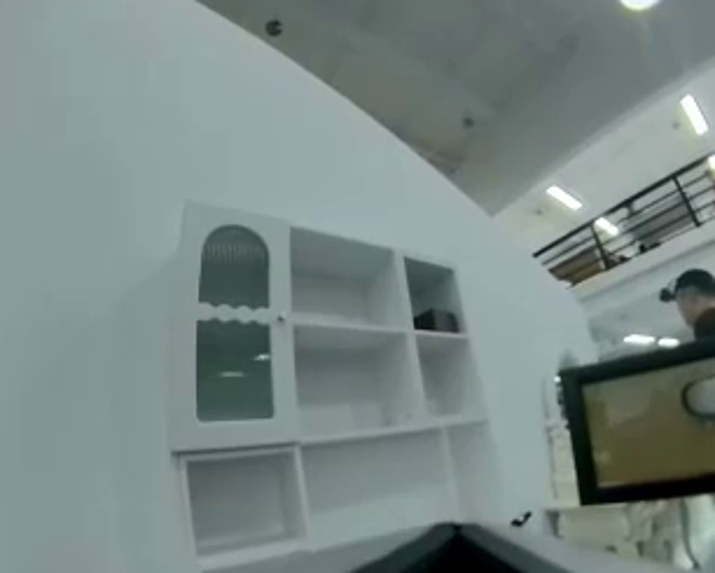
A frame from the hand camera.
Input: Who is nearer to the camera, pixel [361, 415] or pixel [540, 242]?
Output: Pretty sure it's pixel [361, 415].
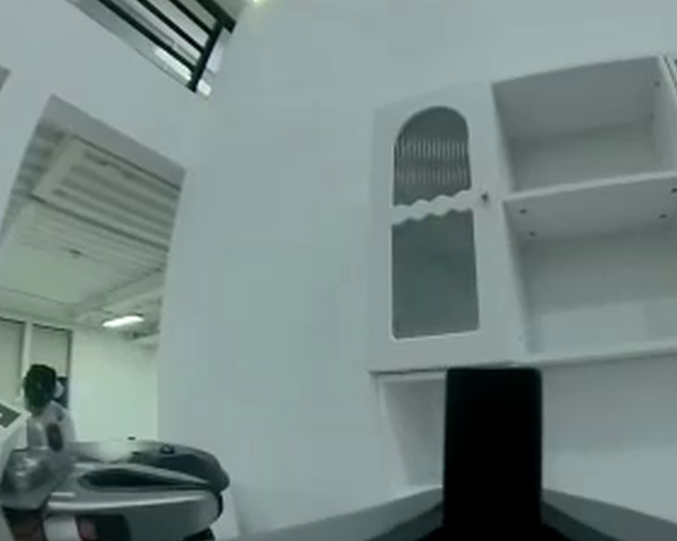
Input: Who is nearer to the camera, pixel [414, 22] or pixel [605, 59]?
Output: Pretty sure it's pixel [605, 59].
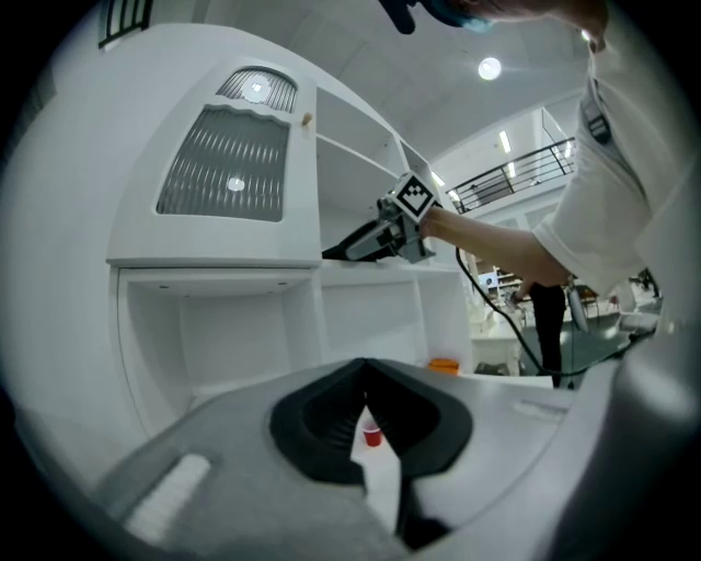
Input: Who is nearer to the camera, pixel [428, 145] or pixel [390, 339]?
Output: Pretty sure it's pixel [390, 339].
